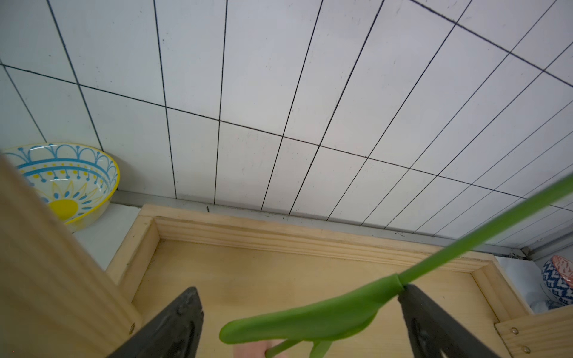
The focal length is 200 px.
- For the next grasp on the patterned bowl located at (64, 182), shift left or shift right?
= left
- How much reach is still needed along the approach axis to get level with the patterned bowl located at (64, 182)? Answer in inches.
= 5.7
